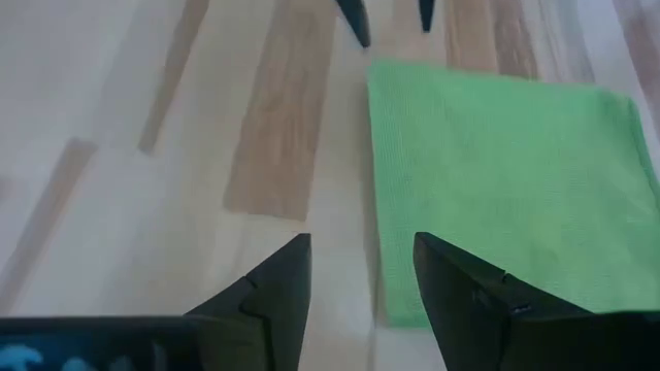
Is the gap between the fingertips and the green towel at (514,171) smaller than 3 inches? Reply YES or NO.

NO

